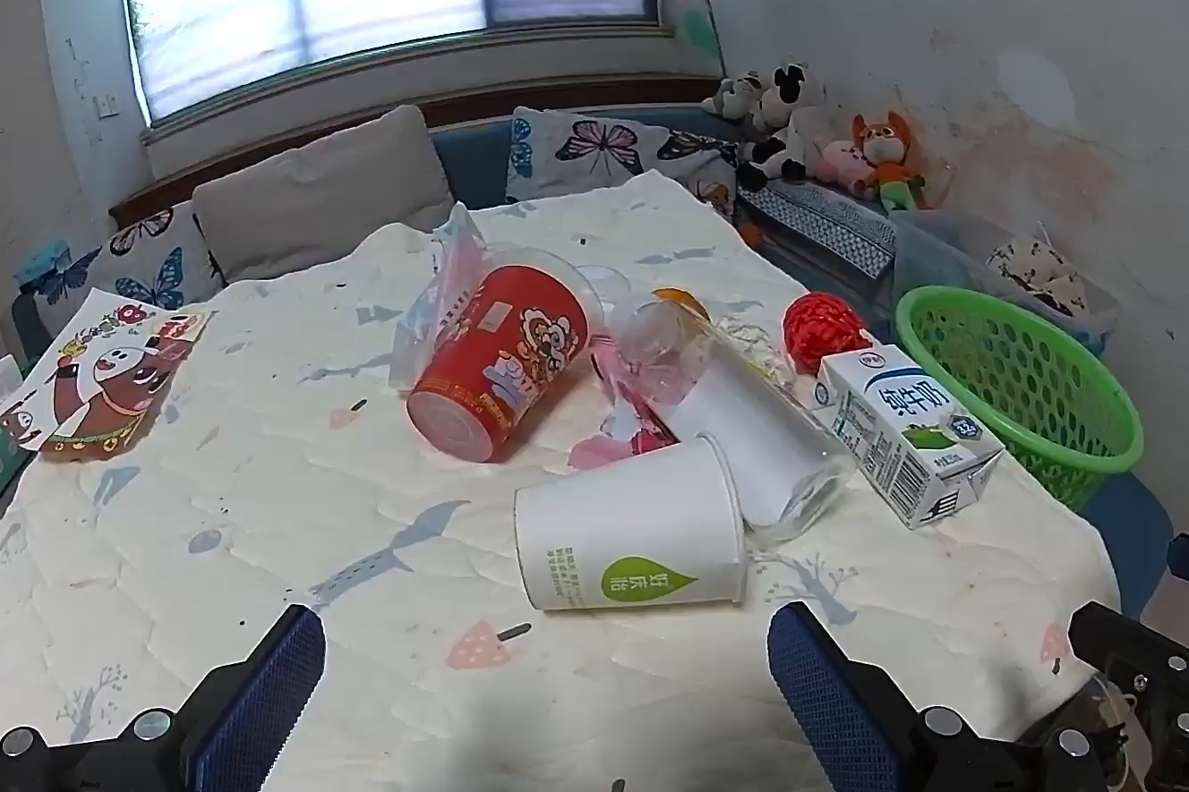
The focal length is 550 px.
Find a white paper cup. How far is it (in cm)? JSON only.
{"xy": [645, 530], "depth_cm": 19.5}
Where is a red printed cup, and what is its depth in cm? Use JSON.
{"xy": [531, 315], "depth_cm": 30.4}
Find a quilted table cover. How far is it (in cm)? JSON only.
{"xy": [590, 784], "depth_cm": 17.4}
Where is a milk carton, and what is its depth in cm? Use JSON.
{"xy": [919, 445], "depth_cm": 22.4}
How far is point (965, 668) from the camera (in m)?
0.18
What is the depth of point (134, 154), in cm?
133.0
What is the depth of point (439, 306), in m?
0.32
